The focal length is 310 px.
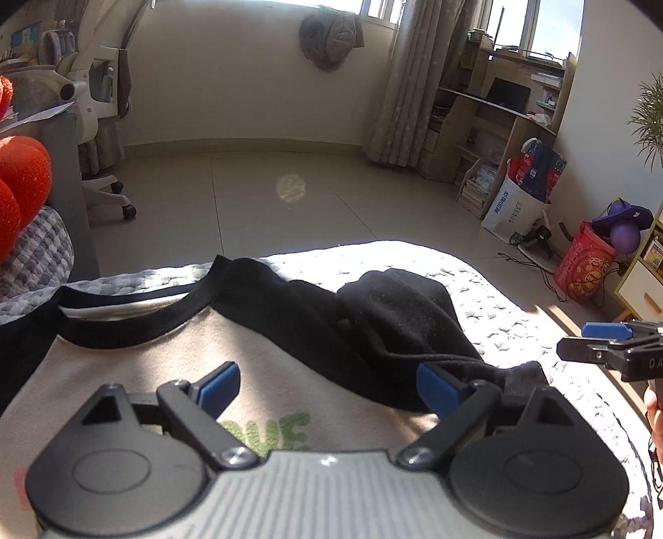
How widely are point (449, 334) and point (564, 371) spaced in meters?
0.18

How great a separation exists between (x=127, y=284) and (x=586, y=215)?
6.231 feet

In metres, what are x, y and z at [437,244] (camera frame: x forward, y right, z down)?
(1.313, 0.491, -0.214)

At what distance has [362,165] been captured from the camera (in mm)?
2012

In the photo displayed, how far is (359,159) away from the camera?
6.918 feet

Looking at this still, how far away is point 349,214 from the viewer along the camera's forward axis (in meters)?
1.36

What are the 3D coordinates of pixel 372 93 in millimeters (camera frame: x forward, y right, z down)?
(1858, 323, -1410)

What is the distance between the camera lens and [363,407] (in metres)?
0.18

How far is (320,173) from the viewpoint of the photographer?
1.72 m

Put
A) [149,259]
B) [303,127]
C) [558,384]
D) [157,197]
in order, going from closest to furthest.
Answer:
1. [558,384]
2. [149,259]
3. [157,197]
4. [303,127]

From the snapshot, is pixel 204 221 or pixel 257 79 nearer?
pixel 204 221

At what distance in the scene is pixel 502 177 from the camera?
1.49 m

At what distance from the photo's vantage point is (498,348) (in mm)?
256

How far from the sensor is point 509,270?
1275 mm

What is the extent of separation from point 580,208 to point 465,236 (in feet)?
2.41

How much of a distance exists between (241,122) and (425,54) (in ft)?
4.28

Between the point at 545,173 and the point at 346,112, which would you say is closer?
the point at 545,173

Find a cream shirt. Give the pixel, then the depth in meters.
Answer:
(264, 372), 0.192 meters
